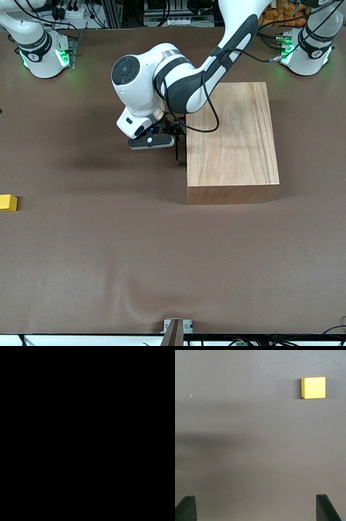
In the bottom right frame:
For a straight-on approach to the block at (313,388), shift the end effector 11.7 centimeters right and 10.7 centimeters up.
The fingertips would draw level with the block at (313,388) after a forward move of 33.0 centimeters.
